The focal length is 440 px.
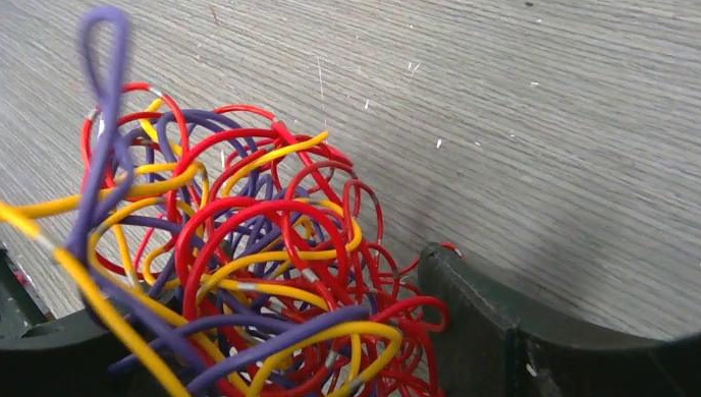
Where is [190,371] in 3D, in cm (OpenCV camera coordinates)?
(-3.1, 3.3, 8.2)

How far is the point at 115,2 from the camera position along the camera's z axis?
0.270 meters

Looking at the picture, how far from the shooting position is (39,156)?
0.891 feet

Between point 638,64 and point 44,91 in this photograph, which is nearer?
point 638,64

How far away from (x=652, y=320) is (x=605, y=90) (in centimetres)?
7.0

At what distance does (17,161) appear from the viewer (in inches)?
11.09

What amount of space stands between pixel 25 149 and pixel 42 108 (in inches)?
1.15

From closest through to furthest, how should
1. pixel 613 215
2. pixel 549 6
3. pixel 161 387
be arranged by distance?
pixel 161 387, pixel 613 215, pixel 549 6

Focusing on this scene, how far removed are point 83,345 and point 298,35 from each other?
16.8 cm

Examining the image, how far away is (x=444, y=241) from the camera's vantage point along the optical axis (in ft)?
0.500

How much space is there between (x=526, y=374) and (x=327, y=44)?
158 mm

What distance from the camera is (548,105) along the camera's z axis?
147mm

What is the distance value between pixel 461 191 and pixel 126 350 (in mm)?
114

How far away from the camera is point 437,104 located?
164 millimetres

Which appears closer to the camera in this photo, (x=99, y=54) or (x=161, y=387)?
(x=161, y=387)

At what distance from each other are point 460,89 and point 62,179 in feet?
0.767

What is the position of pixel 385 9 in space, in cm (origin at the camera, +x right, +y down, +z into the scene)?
(1.4, -7.8, 18.3)

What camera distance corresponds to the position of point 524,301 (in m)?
0.094

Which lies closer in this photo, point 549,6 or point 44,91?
point 549,6

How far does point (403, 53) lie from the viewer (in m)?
0.175

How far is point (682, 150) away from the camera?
12.9 centimetres

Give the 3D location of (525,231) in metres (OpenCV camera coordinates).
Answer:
(0.056, 0.011, 0.142)

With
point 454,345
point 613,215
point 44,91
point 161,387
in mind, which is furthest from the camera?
point 44,91
